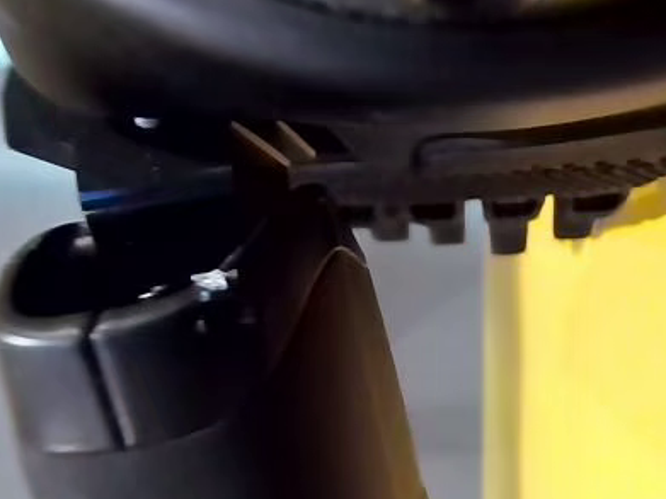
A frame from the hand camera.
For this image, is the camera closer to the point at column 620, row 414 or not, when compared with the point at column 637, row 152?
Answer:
no
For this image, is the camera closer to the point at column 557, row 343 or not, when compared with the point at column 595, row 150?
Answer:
no
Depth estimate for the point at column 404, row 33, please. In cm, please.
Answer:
5.8 cm
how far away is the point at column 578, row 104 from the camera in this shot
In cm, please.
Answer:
5.8 cm
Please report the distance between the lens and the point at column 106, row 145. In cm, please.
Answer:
7.0 cm
